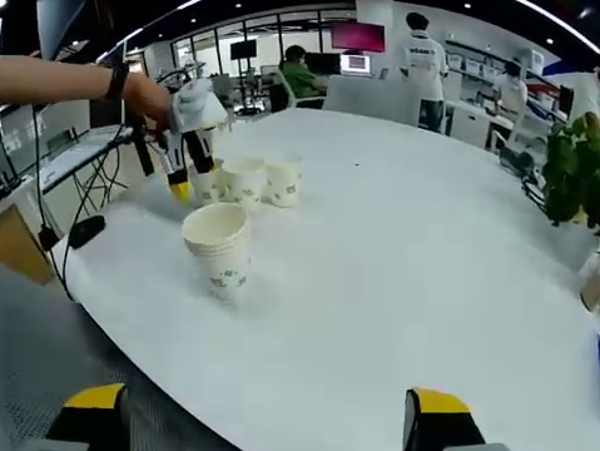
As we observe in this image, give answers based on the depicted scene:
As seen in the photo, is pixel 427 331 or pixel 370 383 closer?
pixel 370 383

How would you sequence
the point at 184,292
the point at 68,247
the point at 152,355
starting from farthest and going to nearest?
the point at 68,247
the point at 184,292
the point at 152,355

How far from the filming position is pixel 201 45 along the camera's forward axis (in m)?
4.57

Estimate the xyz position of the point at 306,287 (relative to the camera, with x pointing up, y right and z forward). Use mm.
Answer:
(-78, 9, 326)

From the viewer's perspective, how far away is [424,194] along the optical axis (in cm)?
52.8

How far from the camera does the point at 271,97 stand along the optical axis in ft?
12.77

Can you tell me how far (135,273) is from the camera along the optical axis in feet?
1.13

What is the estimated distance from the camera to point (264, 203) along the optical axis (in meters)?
0.49

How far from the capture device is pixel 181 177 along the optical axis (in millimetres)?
382

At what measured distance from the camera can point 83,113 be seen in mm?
3859

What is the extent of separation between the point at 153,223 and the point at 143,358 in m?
0.29

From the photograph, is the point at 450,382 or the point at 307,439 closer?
the point at 307,439

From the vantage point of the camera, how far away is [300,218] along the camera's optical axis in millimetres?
446

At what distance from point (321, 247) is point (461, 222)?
0.30 m

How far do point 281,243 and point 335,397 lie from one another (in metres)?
0.24

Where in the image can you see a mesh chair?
(51,356)

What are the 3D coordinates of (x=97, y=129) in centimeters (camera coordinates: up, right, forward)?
(32.4, -60.0, 59.4)

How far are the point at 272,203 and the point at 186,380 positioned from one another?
0.34m
